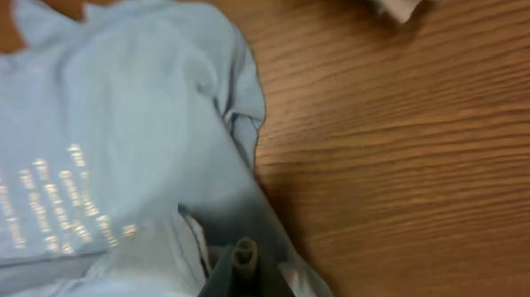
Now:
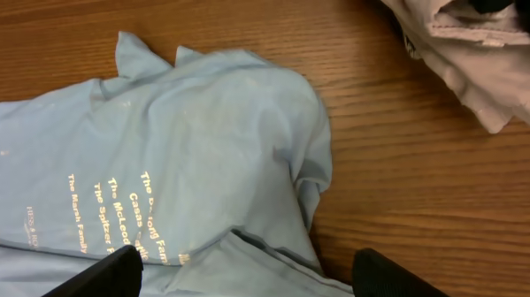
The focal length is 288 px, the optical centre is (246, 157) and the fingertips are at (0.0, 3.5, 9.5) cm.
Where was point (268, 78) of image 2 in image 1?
[179, 14]
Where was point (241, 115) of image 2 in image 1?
[159, 58]
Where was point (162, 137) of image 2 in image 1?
[83, 100]
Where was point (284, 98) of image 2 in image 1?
[198, 31]
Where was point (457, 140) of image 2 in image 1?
[380, 50]
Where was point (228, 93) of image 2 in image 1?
[141, 38]
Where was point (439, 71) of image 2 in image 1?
out of view
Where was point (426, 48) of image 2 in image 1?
out of view
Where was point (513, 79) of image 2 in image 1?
out of view
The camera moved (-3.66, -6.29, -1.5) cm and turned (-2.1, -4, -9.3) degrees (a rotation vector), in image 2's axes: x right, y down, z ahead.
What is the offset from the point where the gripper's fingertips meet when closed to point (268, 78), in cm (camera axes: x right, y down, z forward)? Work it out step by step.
Same point in image 1: (179, 14)
Lens distortion: small
Without the rotation = (179, 14) rotated by (2.1, 4, 9.3) degrees = (224, -5)
Disparity in y = -5 − 78 = -83 px
Pixels from centre = -5 − 157 = -162 px
Depth = (focal length × move down − pixels from centre × move ahead) / disparity = (288 × (-6.29) − (-162) × (-1.5)) / (-83) = (-1811.52 − 243) / (-83) = -2054.52 / (-83) = 24.8 cm
Right of the camera = (x − centre x) × depth / focal length = (268 − 246) × 24.8 / 288 = 1.9 cm
Down from the camera = (y − centre y) × depth / focal length = (78 − 157) × 24.8 / 288 = -6.8 cm
From the fingertips = (right, down, depth) − fingertips = (1.9, -6.8, 24.8) − (0.0, 3.5, 9.5) = (1.9, -10.3, 15.3) cm
Between the fingers? no
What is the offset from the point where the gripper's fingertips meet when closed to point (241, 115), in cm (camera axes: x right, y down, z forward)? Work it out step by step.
Same point in image 1: (159, 58)
Lens distortion: small
Without the rotation = (159, 58) rotated by (2.1, 4, 9.3) degrees = (197, 37)
Disparity in y = 37 − 115 = -78 px
Pixels from centre = 37 − 157 = -120 px
Depth = (focal length × move down − pixels from centre × move ahead) / disparity = (288 × (-6.29) − (-120) × (-1.5)) / (-78) = (-1811.52 − 180) / (-78) = -1991.52 / (-78) = 25.5 cm
Right of the camera = (x − centre x) × depth / focal length = (241 − 246) × 25.5 / 288 = -0.4 cm
Down from the camera = (y − centre y) × depth / focal length = (115 − 157) × 25.5 / 288 = -3.7 cm
From the fingertips = (right, down, depth) − fingertips = (-0.4, -3.7, 25.5) − (0.0, 3.5, 9.5) = (-0.4, -7.2, 16.0) cm
Between the fingers? no
